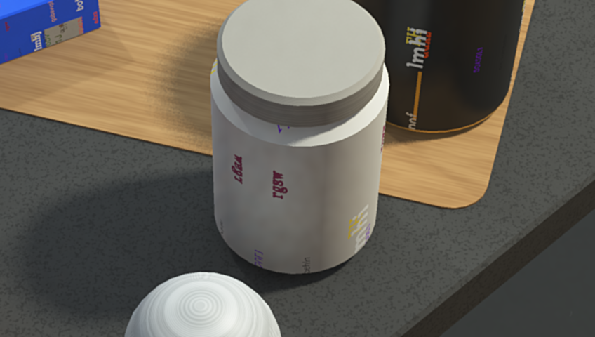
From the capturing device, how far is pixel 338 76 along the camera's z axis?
517 millimetres

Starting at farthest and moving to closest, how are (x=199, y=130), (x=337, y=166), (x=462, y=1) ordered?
1. (x=199, y=130)
2. (x=462, y=1)
3. (x=337, y=166)

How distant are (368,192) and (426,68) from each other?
0.07 meters

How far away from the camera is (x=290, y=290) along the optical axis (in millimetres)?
581

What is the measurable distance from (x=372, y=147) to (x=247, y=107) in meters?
0.05

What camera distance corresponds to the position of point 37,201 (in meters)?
0.61

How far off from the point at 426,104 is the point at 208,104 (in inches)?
3.79

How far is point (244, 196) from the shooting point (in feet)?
1.81

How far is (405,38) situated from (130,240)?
0.449 ft

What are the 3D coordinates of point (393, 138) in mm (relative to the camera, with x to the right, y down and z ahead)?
(41, -13, 634)

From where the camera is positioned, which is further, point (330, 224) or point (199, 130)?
point (199, 130)

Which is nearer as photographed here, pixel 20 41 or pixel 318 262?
pixel 318 262

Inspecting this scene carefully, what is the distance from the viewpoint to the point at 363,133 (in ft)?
1.74

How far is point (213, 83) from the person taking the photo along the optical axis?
0.54m

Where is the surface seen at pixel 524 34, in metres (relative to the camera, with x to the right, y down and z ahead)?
(0.104, -0.061, 0.678)

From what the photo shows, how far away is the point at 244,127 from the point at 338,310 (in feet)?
0.30

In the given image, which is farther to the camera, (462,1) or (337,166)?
(462,1)

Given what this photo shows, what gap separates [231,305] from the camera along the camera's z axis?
50.9cm

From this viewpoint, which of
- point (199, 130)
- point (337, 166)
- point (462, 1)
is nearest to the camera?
point (337, 166)

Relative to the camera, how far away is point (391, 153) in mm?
628

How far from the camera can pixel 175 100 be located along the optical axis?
2.117 feet

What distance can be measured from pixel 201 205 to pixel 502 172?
0.13 metres

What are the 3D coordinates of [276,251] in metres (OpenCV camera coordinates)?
(-0.008, 0.032, 0.569)
